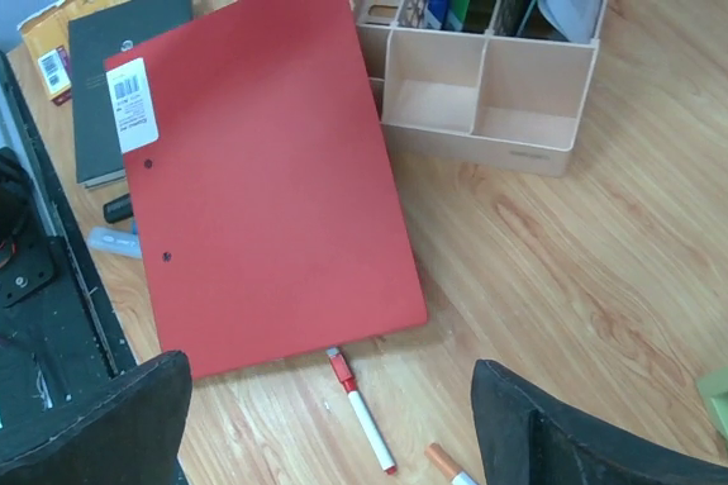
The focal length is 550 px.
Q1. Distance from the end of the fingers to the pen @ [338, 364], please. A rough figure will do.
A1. 12 inches.

